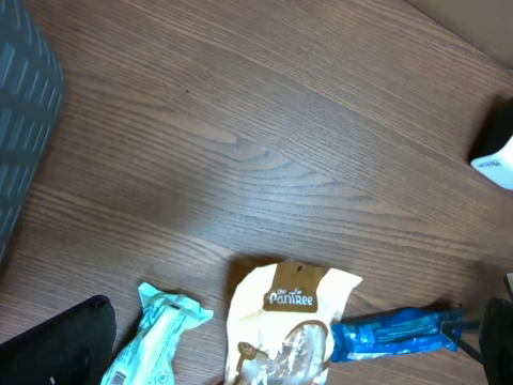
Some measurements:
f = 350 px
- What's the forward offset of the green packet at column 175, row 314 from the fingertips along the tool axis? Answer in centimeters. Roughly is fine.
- About 18 cm.
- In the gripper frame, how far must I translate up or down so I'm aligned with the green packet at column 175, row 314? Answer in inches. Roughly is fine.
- It's 7 in down in the gripper's frame.
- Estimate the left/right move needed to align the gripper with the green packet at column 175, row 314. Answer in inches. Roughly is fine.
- From here, 5 in left.
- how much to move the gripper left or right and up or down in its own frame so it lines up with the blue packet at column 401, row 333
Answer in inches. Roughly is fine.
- Move 5 in right and 11 in down.
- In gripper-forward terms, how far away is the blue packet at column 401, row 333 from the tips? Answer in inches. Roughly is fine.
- 10 in or so.
